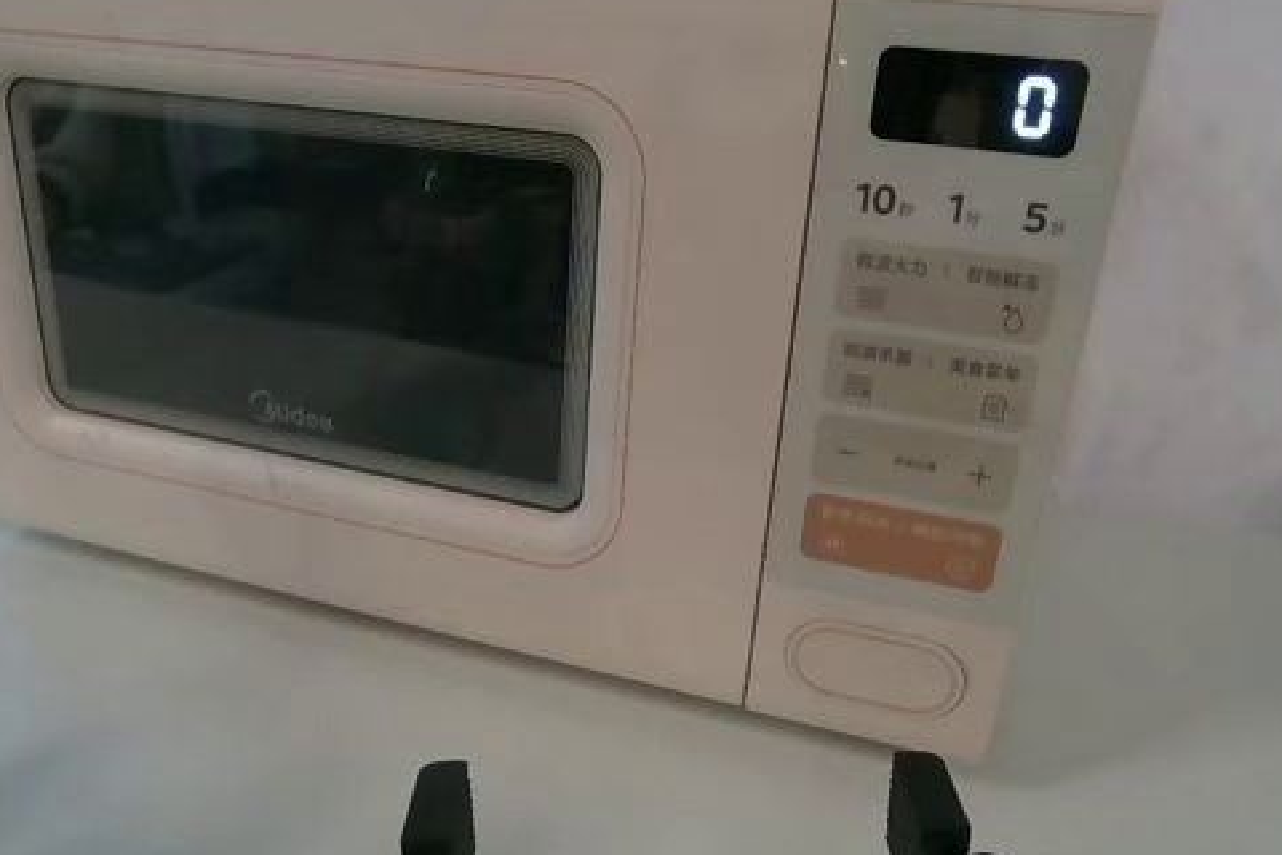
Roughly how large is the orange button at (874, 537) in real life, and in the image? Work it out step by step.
Real size ≈ 5.7 cm
Edge pixels: (806, 524), (994, 560)
Size in pixels = √((994 - 806)² + (560 - 524)²) = 191 px
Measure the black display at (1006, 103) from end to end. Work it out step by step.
Real size ≈ 5.3 cm
Edge pixels: (873, 91), (1081, 110)
Size in pixels = √((1081 - 873)² + (110 - 91)²) = 209 px
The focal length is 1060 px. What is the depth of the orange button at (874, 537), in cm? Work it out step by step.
Depth = focal length · real size / size in pixels = 1060 · 5.7 / 191 = 31.6 cm
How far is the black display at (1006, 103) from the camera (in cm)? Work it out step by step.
Depth = focal length · real size / size in pixels = 1060 · 5.3 / 209 = 26.9 cm
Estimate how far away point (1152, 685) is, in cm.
41.6
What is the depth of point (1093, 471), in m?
0.648
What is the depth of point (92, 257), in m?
0.385
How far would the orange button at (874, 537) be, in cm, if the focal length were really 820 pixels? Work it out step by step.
Depth = focal length · real size / size in pixels = 820 · 5.7 / 191 = 24.5 cm
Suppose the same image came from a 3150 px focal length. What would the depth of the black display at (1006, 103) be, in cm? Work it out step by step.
Depth = focal length · real size / size in pixels = 3150 · 5.3 / 209 = 79.9 cm
